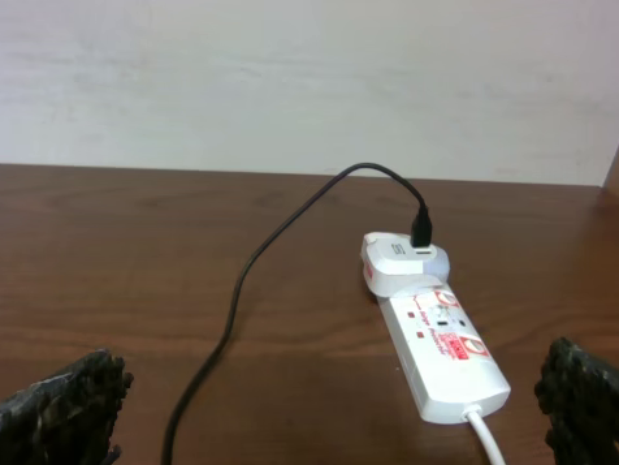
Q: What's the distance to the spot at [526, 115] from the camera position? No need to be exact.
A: 24 in
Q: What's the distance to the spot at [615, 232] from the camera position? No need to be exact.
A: 22 in
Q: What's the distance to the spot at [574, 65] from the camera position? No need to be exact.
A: 23 in
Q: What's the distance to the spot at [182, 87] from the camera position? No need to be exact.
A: 22 in
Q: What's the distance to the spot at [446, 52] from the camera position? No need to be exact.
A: 22 in
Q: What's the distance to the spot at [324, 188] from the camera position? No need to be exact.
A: 22 in
